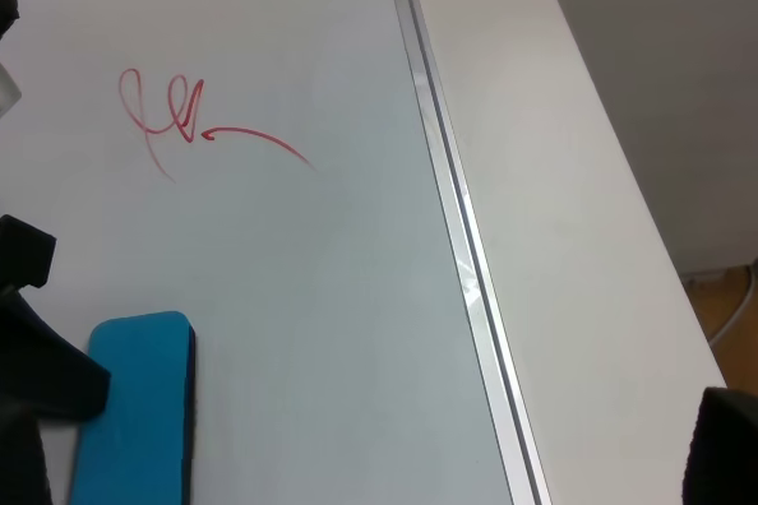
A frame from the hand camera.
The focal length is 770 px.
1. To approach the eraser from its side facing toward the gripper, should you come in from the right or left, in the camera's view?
Right
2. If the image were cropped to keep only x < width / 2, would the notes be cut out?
No
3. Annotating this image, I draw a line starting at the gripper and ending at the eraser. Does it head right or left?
Left
